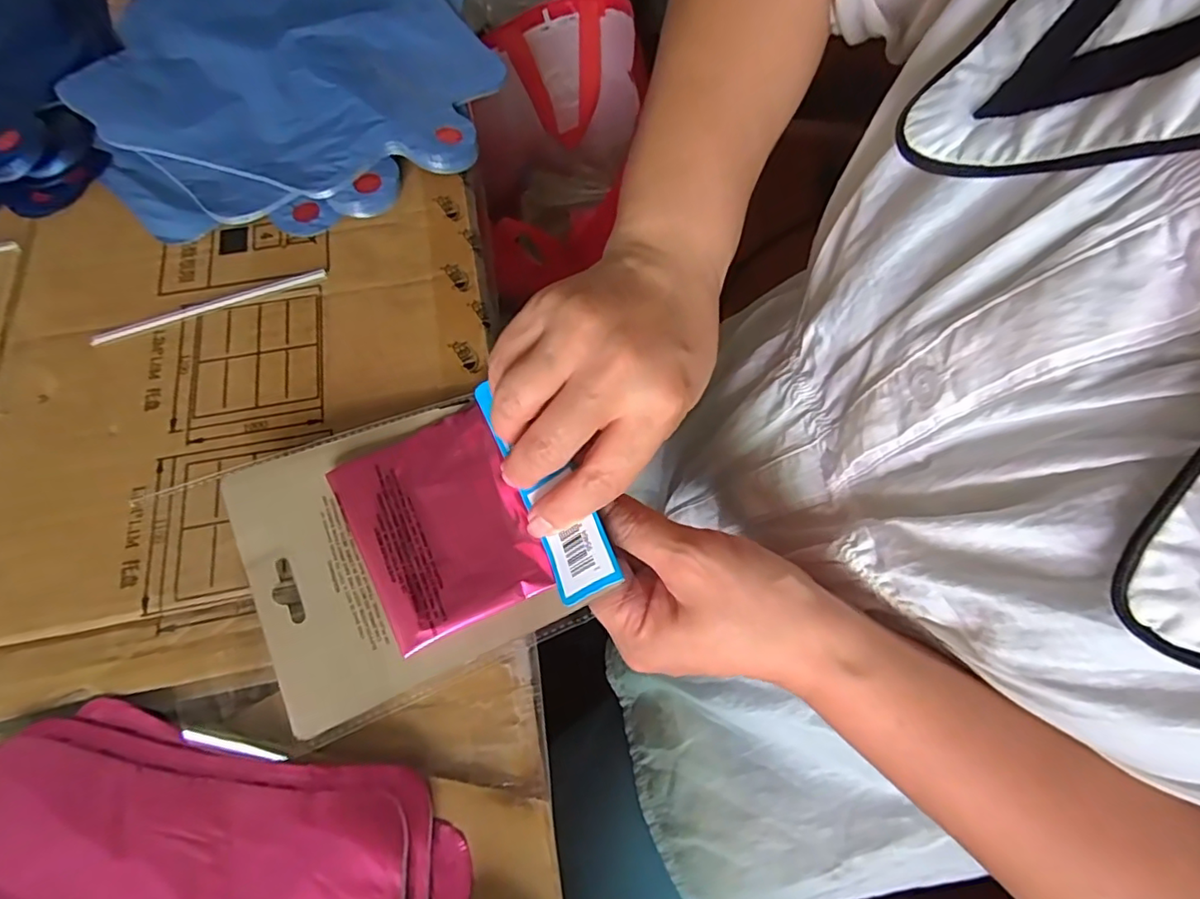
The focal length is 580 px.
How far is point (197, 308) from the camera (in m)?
0.31
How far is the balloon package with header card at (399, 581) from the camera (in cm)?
25.2
